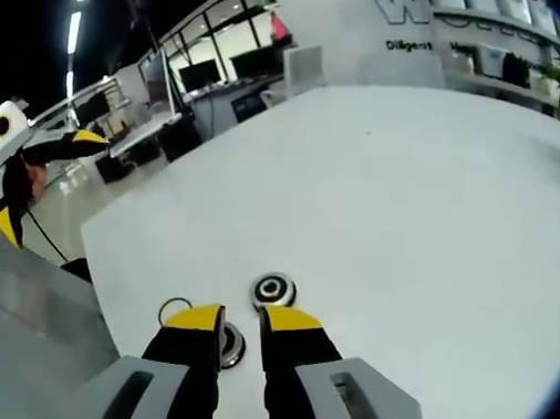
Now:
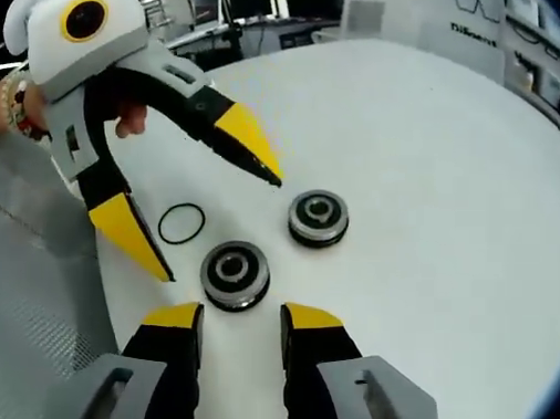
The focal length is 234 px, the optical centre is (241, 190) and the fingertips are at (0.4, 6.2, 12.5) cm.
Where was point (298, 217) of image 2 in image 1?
[256, 297]
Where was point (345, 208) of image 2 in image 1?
[291, 282]
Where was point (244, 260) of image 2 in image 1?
[223, 334]
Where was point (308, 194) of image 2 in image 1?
[262, 277]
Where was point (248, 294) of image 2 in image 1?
[230, 355]
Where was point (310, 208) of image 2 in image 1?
[264, 289]
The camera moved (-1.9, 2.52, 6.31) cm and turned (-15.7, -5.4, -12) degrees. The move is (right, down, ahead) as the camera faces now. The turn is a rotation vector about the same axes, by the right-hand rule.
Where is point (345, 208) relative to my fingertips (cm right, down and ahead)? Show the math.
Match in image 1: (291, 282)
Lens distortion: too large to triangulate
Depth by eye ≈ 14.7 cm
Right of the camera ≈ 7.0 cm
Down from the camera ≈ 1.2 cm
From the fingertips = (right, down, depth) − fingertips = (7.0, 1.2, 14.7) − (0.4, 6.2, 12.5) = (6.6, -5.0, 2.2) cm
Between the fingers? no
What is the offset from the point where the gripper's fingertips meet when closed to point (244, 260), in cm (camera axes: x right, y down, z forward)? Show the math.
Match in image 1: (223, 334)
Lens distortion: too large to triangulate
Depth by eye ≈ 13.2 cm
Right of the camera ≈ 0.1 cm
Down from the camera ≈ 4.1 cm
From the fingertips = (right, down, depth) − fingertips = (0.1, 4.1, 13.2) − (0.4, 6.2, 12.5) = (-0.3, -2.1, 0.7) cm
Between the fingers? no
